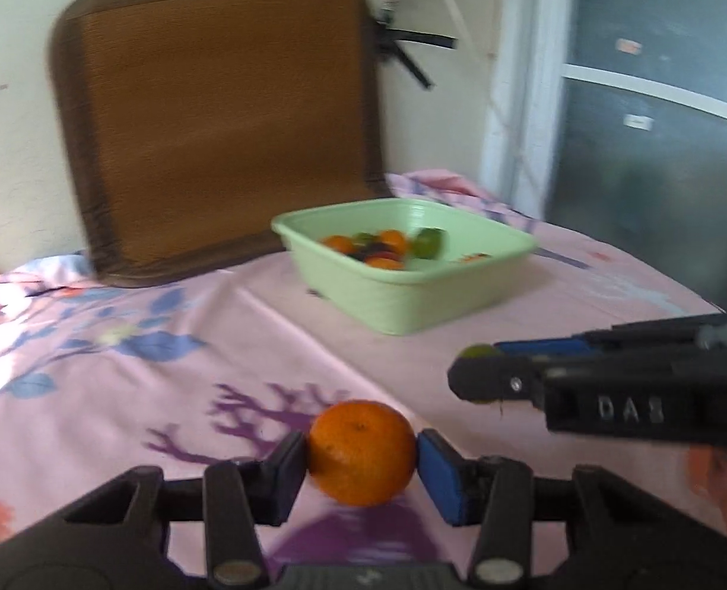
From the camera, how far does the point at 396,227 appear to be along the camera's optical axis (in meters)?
0.44

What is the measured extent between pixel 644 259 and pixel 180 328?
0.64 m

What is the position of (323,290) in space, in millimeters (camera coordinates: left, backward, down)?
(31, -340, -3)

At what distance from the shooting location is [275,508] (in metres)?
0.10

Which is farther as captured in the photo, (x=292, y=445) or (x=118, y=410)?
(x=118, y=410)

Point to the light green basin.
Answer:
(405,300)

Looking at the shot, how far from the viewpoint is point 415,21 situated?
1.789 ft

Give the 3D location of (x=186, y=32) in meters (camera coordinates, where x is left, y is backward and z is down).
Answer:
(0.180, -0.371, -0.275)

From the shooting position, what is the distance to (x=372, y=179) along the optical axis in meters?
0.59

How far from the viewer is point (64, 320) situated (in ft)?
1.01

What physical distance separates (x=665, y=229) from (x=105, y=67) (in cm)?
74.0

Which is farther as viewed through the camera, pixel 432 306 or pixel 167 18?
pixel 167 18

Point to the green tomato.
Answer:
(478,352)

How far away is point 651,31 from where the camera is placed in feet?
1.48

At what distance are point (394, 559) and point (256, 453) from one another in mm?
83

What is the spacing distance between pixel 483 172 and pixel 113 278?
62.4 centimetres

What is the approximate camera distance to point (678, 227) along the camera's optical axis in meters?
0.53

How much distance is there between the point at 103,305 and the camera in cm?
33.3

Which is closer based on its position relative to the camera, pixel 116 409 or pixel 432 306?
pixel 116 409
